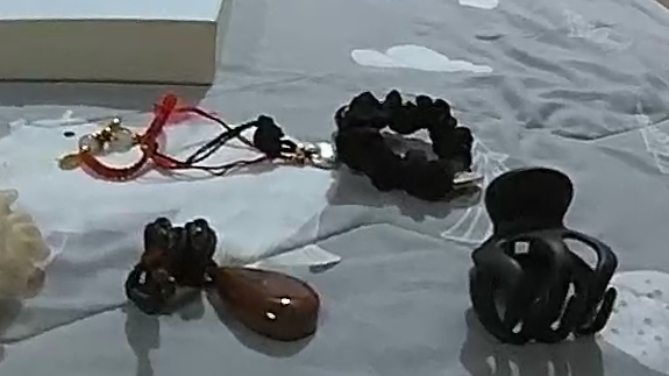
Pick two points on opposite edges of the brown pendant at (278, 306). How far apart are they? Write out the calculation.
Physical span ≈ 3.4 cm
Edges: (215, 292), (317, 315)
Span in the image = √((317 − 215)² + (315 − 292)²) = 105 px
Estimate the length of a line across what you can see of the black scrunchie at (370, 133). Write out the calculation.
Physical span ≈ 6.0 cm
Edges: (336, 129), (471, 156)
Span in the image = √((471 − 336)² + (156 − 129)²) = 138 px
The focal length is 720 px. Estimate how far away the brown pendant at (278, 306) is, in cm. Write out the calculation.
Depth = focal length × physical span ÷ span in the image = 720 × 3.4 ÷ 105 = 23.3 cm
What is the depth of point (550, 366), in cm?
21.6
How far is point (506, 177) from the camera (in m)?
0.225
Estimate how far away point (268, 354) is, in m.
0.212
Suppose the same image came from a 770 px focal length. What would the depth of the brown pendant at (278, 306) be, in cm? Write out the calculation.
Depth = focal length × physical span ÷ span in the image = 770 × 3.4 ÷ 105 = 24.9 cm
